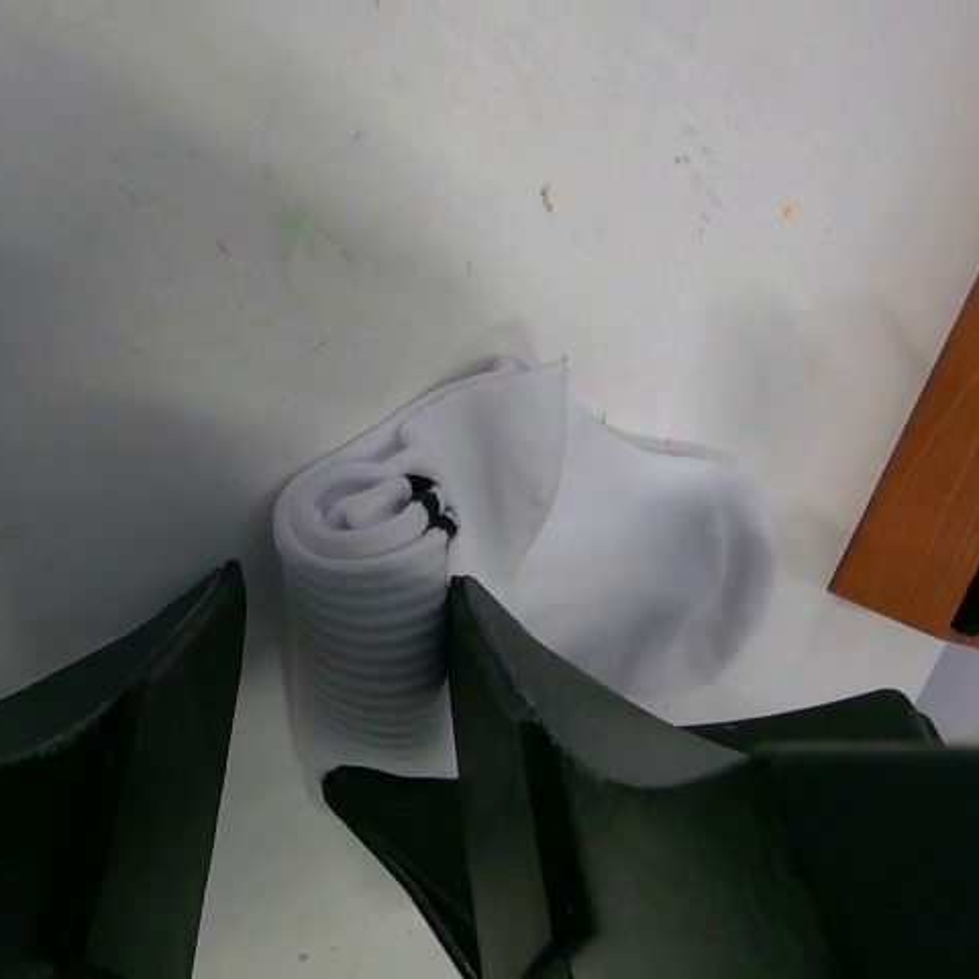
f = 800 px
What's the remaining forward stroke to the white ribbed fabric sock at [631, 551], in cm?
6
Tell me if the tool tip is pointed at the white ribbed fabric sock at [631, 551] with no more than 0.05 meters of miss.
No
